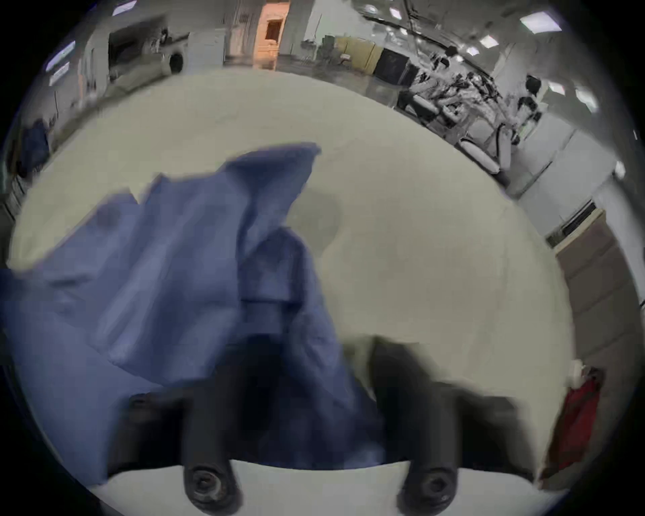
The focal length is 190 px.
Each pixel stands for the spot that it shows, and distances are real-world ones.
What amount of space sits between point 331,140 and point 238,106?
0.653 ft

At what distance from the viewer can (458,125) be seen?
2.589 m

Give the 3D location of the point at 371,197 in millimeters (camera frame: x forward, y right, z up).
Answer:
(195, 53, 66)

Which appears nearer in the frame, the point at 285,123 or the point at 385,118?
the point at 285,123

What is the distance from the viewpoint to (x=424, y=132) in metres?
0.415

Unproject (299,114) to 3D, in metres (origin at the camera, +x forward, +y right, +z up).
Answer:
(0.265, -0.040, 0.247)

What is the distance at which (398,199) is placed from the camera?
0.676ft

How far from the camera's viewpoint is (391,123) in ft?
1.170

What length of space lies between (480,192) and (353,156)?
1.049 feet

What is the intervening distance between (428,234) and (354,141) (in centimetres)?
17.5

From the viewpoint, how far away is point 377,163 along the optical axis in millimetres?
232

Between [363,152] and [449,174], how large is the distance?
0.197m

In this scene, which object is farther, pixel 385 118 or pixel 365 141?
pixel 385 118

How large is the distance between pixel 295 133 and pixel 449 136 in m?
3.563

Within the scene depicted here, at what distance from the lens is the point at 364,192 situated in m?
0.196

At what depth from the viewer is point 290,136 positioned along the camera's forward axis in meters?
0.219

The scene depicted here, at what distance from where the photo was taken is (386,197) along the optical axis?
20.2 cm

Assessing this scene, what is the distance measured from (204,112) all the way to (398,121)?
1.493ft

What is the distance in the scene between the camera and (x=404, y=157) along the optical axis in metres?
0.265

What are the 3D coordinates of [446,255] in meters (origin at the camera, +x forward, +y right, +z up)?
(0.184, 0.139, 0.004)

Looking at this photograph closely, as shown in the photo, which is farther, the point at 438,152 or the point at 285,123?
the point at 438,152
